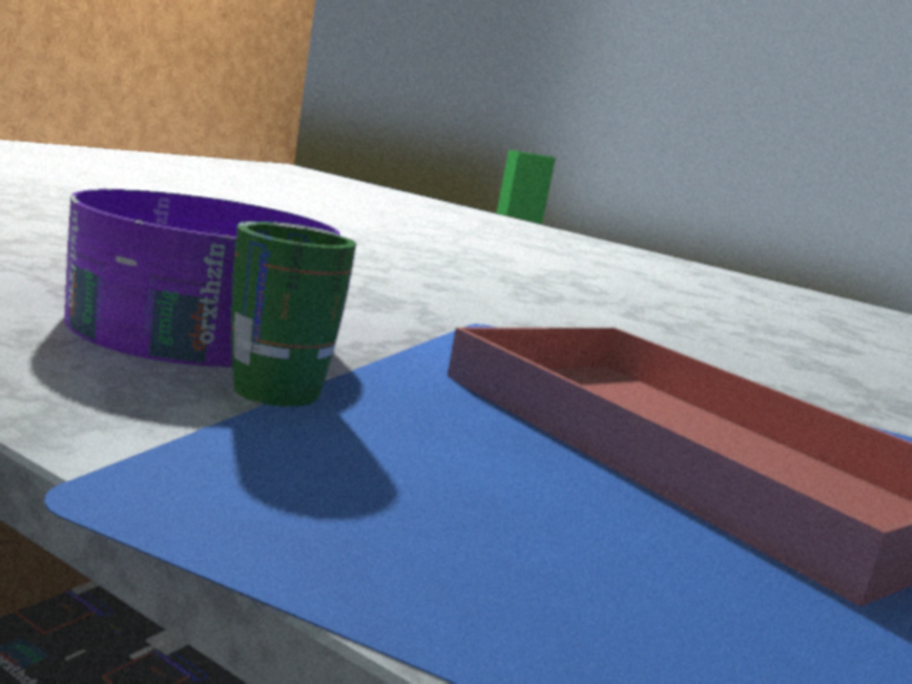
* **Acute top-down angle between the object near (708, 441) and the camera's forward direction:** 40 degrees
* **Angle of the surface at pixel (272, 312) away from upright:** 4 degrees
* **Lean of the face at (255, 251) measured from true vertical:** 1 degree
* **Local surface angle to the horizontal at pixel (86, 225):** 90 degrees
